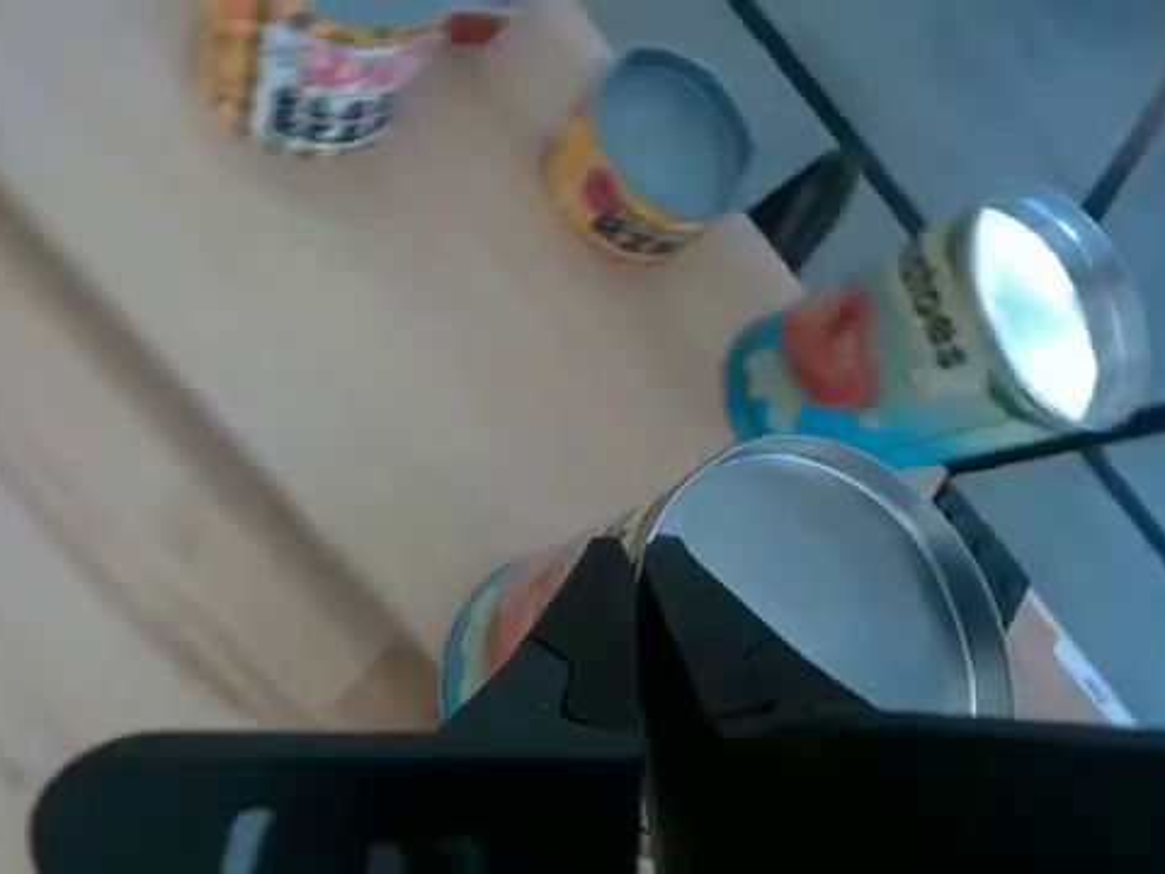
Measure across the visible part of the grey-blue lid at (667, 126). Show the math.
Physical size ≈ 6.1 cm
Edge pixels: (617, 60), (732, 211)
Size in pixels = sqrt((732 - 617)^2 + (211 - 60)^2) = 190 px
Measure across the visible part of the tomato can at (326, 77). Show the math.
Physical size ≈ 6.2 cm
Edge pixels: (202, 77), (413, 77)
Size in pixels = 413 - 202 = 211 px
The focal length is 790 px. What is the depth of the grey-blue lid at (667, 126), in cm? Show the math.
Depth = focal length * physical size / size in pixels = 790 * 6.1 / 190 = 25.4 cm
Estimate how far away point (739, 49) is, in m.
1.589
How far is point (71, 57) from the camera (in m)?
0.209
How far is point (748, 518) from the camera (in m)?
0.127
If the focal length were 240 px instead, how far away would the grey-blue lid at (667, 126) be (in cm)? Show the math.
Depth = focal length * physical size / size in pixels = 240 * 6.1 / 190 = 7.7 cm
